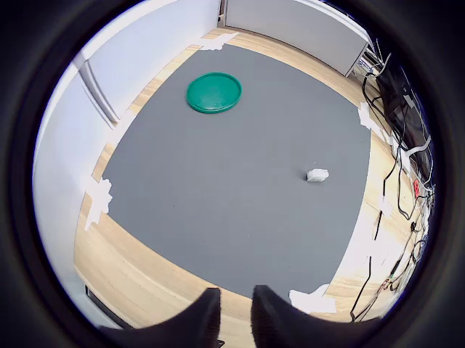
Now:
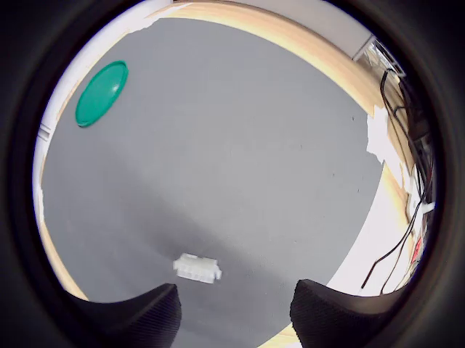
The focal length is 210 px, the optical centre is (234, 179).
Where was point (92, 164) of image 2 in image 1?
[234, 136]
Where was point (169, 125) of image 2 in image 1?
[283, 116]
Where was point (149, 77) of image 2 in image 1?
[257, 90]
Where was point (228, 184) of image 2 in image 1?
[316, 140]
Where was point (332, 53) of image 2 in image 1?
[334, 75]
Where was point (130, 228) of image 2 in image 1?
[275, 167]
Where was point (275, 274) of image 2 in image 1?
[343, 180]
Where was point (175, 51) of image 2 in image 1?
[263, 77]
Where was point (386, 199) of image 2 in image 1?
[377, 147]
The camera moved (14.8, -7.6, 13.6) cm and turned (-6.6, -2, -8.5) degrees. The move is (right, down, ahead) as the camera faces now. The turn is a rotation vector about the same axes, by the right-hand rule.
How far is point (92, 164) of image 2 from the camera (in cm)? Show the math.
Same point in image 1: (234, 136)
Lens distortion: too large to triangulate
Depth ≈ 13.6 cm
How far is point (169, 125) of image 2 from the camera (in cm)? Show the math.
Same point in image 1: (283, 116)
Lens distortion: too large to triangulate
Depth ≈ 14.3 cm
